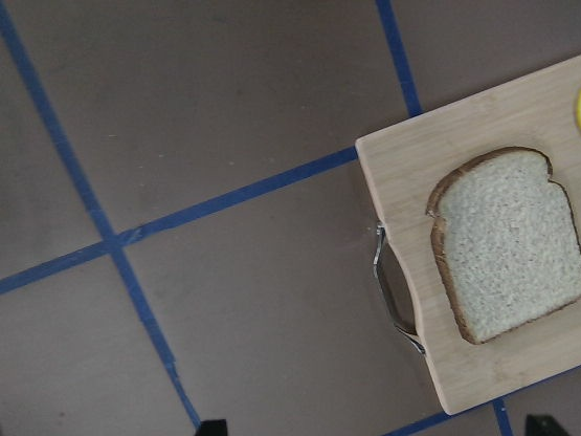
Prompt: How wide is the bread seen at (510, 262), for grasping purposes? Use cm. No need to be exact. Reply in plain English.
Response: 10 centimetres wide.

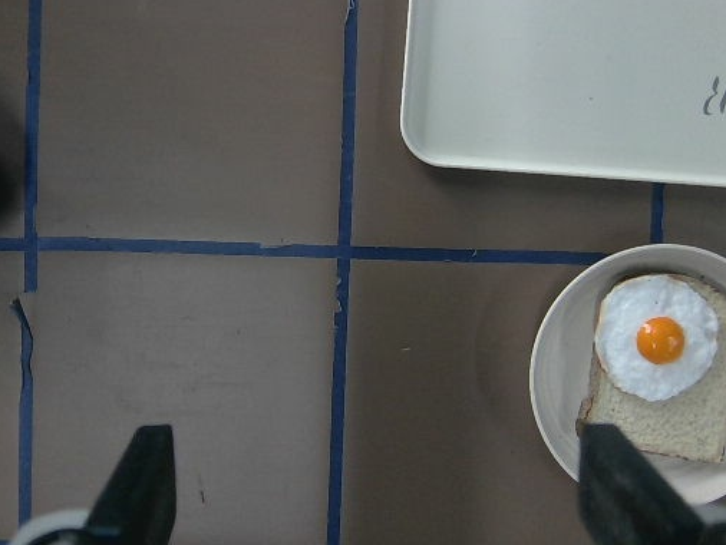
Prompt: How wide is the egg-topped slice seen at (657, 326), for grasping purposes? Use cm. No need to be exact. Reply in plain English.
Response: 9 centimetres wide.

